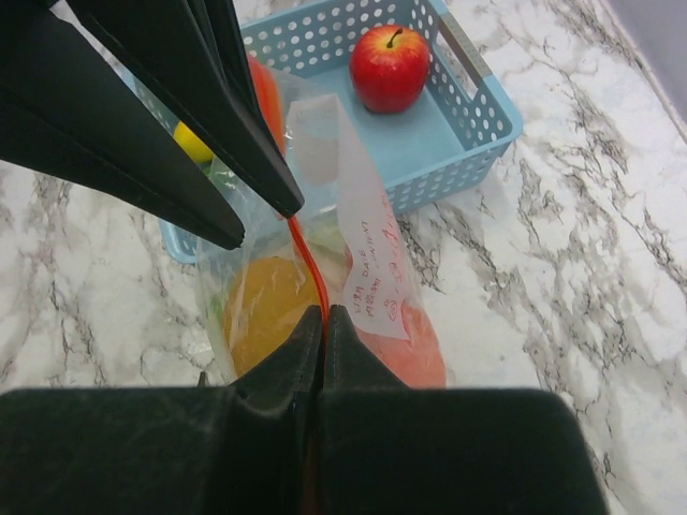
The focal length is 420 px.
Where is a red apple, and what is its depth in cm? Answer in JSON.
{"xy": [390, 59], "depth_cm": 38.6}
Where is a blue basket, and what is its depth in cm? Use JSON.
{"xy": [454, 133], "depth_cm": 43.2}
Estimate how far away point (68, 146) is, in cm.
8.1
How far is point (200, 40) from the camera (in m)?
0.079
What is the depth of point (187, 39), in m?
0.077
